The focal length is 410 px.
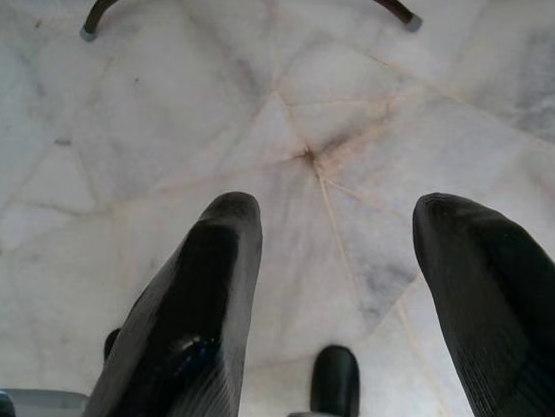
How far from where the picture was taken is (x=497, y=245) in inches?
2.62

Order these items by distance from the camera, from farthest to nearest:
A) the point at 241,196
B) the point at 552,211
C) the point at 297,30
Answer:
the point at 297,30
the point at 552,211
the point at 241,196

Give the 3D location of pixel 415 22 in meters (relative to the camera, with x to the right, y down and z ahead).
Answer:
(0.254, -0.343, 0.728)

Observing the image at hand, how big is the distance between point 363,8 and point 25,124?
2.334 feet

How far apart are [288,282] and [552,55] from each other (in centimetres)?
61.4

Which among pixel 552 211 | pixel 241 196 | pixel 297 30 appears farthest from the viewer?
pixel 297 30

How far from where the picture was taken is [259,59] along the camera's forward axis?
2.485ft

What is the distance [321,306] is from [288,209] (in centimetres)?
16.6

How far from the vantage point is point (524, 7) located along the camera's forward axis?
75.1cm

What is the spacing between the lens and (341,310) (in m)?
0.64

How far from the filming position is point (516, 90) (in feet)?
2.24

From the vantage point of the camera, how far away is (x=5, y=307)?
707 millimetres

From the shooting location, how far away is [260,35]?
772 millimetres

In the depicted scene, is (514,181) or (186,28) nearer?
(514,181)

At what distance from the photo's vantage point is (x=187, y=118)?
2.467 feet

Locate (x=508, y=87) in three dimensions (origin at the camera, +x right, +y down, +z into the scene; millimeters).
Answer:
(399, -209, 684)

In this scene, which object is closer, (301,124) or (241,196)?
(241,196)

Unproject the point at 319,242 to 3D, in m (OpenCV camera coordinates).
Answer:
(0.068, 0.056, 0.662)

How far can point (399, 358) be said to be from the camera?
0.61 meters

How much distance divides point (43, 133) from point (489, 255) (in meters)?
0.90

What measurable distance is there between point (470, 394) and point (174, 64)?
0.82m

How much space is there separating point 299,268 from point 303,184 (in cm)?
14.1

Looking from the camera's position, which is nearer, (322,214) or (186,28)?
(322,214)
